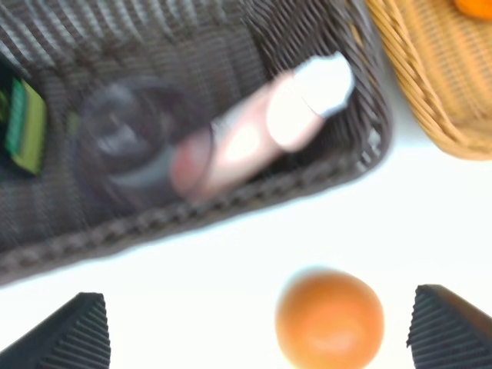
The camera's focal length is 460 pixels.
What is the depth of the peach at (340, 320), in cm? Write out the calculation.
Real size: about 6.1 cm
Opposite edges: (275, 320), (383, 320)
Size in the image = 383 - 275 = 108 px
Distance = focal length * real size / size in the image = 460 * 6.1 / 108 = 26.0 cm
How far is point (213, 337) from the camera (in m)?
0.292
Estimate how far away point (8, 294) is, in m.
0.294
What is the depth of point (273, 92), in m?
0.232
